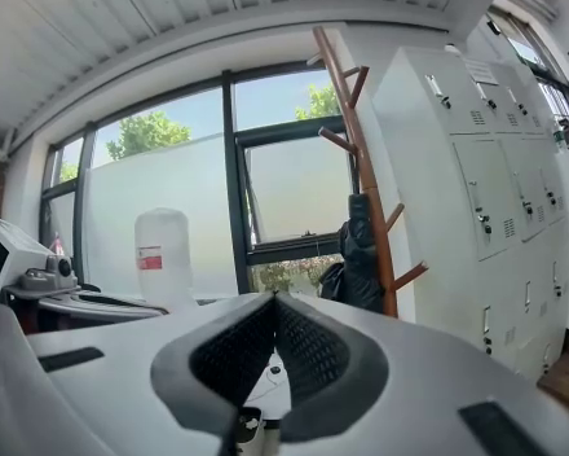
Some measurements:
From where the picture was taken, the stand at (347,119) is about 378 mm away.
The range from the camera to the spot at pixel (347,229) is 365 mm.
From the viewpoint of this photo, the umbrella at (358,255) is 341 mm away.
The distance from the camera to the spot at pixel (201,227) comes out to 1305 mm.
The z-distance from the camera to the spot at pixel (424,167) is 676 mm.
